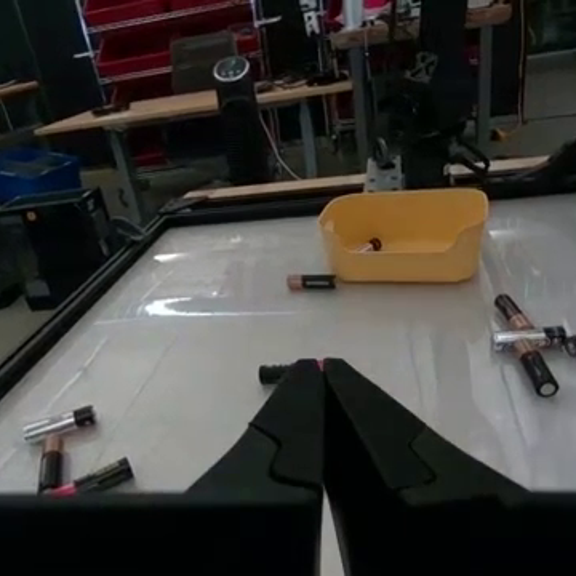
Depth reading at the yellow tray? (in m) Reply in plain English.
The yellow tray is at a depth of 0.540 m.
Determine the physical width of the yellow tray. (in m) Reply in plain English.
Edge to edge, the yellow tray spans 0.141 m.
